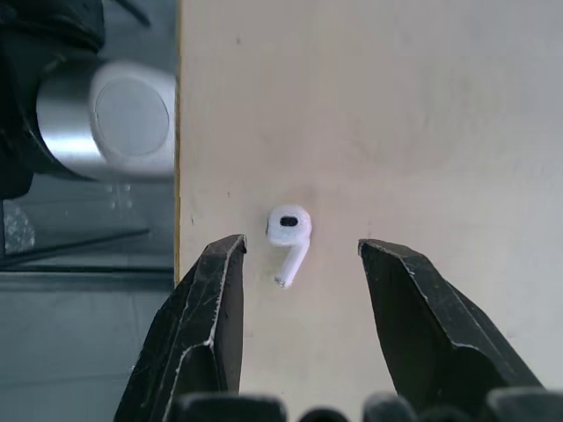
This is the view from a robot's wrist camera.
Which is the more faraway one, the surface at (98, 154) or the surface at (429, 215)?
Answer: The surface at (98, 154)
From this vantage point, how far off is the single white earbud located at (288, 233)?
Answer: 12.5 cm
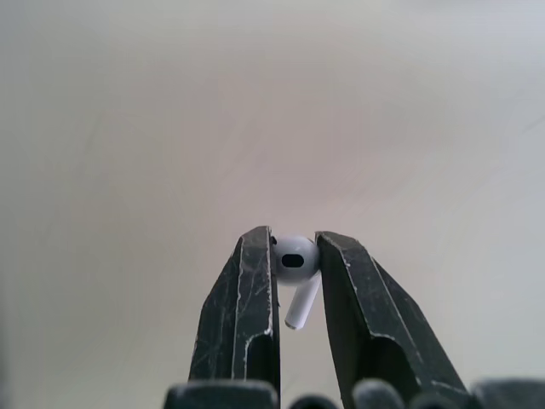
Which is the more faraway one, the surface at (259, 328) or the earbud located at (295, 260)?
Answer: The earbud located at (295, 260)
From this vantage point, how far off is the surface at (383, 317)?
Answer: 6.2 cm
